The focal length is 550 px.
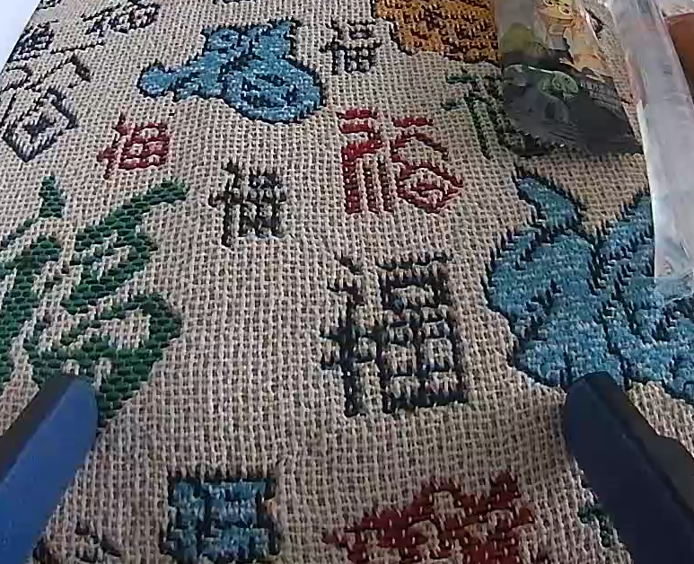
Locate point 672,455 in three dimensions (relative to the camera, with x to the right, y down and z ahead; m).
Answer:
(0.053, 0.030, 0.077)

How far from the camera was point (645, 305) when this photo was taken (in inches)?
4.96

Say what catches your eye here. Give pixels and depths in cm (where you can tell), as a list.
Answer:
- patterned tablecloth [302, 231]: 13.4 cm
- dark green packet [544, 33]: 15.6 cm
- long clear packet [679, 132]

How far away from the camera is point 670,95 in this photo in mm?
145

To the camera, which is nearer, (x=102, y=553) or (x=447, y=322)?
(x=102, y=553)

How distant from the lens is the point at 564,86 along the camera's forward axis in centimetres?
14.7

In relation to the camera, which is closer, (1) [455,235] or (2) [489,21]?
(1) [455,235]

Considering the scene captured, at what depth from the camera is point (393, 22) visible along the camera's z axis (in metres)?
0.179

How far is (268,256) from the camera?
0.427 ft

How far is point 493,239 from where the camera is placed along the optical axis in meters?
0.135

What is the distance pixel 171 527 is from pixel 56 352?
4.9 cm

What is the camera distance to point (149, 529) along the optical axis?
99mm

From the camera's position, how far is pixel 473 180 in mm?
144

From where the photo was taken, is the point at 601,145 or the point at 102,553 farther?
the point at 601,145

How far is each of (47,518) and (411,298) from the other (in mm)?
90

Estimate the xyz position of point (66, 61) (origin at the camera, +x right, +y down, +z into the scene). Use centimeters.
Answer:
(-10.0, -7.7, 16.8)

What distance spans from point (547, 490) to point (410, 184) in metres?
0.083

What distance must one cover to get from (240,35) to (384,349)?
0.396 ft
